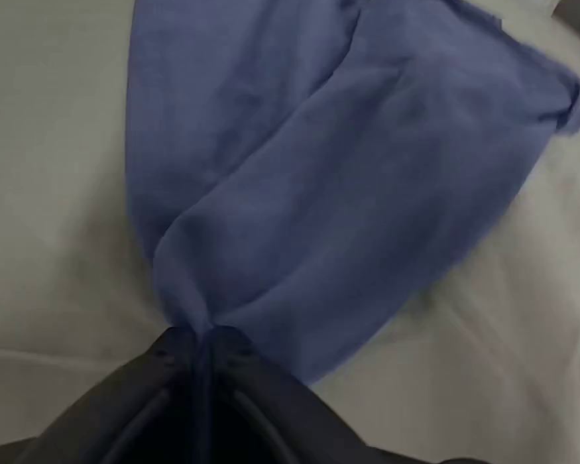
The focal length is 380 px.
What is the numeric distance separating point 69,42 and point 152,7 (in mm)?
68

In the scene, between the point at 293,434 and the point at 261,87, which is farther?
the point at 261,87

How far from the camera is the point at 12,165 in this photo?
0.421ft

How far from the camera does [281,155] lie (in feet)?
0.554

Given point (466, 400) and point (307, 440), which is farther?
point (466, 400)

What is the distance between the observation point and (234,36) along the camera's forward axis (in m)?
0.212

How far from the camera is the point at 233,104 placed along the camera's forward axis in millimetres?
185

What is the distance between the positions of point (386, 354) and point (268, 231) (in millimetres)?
75

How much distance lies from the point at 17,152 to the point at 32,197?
0.026 metres

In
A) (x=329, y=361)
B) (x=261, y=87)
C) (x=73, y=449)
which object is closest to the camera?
(x=73, y=449)

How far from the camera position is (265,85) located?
20.0cm

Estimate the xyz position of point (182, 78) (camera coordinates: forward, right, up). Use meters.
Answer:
(0.182, -0.056, 0.082)

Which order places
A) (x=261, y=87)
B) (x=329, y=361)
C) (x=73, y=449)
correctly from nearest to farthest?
1. (x=73, y=449)
2. (x=329, y=361)
3. (x=261, y=87)

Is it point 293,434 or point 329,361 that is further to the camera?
point 329,361

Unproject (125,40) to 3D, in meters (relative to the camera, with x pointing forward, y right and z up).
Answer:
(0.187, -0.095, 0.113)

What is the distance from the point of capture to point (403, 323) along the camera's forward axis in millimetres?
170

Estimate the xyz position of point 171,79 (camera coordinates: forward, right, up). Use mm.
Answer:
(179, -61, 80)

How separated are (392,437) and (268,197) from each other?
117 mm

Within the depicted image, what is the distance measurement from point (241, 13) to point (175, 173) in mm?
145

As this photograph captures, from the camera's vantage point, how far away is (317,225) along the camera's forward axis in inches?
6.39

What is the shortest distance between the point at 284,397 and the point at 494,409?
5.89 inches

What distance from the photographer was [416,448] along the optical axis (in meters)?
0.146

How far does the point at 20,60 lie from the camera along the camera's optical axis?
5.97 inches
